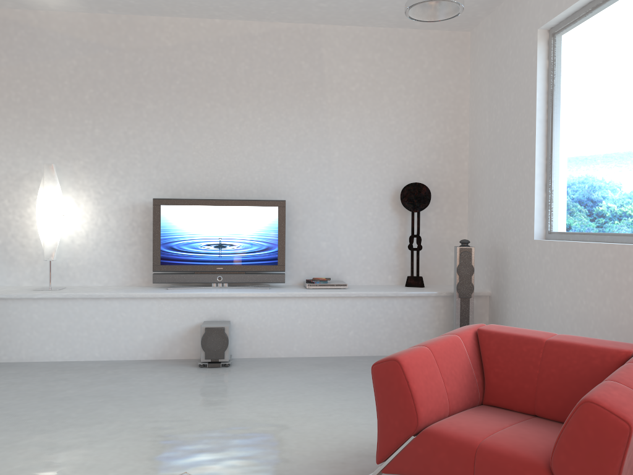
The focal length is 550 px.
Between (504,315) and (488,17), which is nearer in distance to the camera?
(504,315)

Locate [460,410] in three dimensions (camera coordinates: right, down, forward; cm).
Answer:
(73, 88, 278)

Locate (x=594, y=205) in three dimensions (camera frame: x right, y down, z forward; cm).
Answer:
(208, -24, 410)

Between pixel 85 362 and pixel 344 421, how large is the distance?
110 inches

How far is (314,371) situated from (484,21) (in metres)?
4.02

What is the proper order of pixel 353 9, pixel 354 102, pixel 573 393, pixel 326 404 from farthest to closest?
pixel 354 102, pixel 353 9, pixel 326 404, pixel 573 393

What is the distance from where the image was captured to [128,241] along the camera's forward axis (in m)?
5.81

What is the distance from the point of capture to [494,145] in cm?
552

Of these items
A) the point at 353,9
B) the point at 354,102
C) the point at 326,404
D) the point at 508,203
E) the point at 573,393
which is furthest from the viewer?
the point at 354,102

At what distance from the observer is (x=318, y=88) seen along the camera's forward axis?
600cm

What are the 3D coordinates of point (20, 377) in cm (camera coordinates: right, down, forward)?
(-250, 118, 463)

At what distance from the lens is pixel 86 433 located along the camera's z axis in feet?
11.2

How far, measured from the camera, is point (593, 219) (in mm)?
4108

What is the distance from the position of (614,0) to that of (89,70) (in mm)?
4851

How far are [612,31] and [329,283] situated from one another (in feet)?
10.9

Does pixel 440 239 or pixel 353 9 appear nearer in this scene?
pixel 353 9

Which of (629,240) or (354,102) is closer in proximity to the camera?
(629,240)

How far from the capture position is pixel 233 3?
214 inches

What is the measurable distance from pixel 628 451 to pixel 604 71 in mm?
3018

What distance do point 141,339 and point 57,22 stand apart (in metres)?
3.39

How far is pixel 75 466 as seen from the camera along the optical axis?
2.94m

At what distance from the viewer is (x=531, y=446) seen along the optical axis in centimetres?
227

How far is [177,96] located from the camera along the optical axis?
583cm
